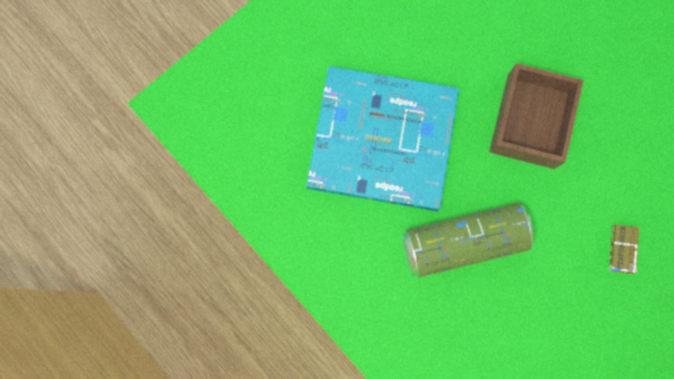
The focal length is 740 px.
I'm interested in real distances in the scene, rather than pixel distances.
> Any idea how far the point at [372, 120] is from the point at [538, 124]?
19.1 cm
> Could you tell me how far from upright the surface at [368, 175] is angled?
90°
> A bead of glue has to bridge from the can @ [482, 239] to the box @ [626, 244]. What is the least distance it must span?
9.3 cm
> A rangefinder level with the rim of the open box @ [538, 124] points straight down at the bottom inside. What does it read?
3.8 cm
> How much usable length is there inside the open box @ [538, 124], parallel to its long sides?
8.5 cm
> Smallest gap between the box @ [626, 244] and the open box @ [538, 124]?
8.8 cm
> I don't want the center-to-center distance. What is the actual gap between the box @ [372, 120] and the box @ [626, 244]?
19.5 cm
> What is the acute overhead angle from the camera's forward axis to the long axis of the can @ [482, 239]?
78°
